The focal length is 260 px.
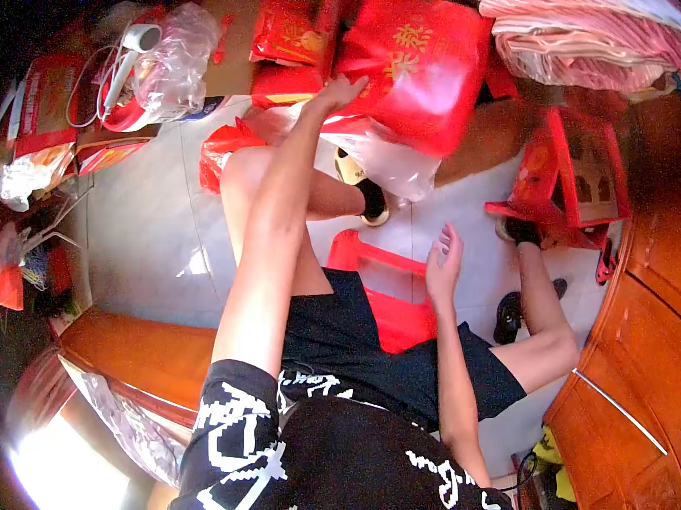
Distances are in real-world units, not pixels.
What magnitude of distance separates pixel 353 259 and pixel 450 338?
1.175 ft

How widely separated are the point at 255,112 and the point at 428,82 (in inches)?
21.92

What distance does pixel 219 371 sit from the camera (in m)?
0.174

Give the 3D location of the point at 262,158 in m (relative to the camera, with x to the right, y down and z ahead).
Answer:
(-0.101, -0.122, 0.307)

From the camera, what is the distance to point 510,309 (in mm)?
853

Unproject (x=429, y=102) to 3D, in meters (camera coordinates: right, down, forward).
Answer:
(0.157, -0.290, 0.411)

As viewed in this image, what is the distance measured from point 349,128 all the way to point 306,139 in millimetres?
259

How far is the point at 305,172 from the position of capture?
0.299 metres

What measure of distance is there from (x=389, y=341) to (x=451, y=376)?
188 mm

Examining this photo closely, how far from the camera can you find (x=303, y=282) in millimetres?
428

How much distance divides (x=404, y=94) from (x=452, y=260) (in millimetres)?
341

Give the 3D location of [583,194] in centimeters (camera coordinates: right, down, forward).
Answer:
(63.1, -17.3, 45.4)

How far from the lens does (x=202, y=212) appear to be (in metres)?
0.928

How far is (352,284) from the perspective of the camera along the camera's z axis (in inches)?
20.46

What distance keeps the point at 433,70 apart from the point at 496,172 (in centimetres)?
49.1

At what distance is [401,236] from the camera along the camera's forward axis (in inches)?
33.10

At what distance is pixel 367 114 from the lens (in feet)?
1.492

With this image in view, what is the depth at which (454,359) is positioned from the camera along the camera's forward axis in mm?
422
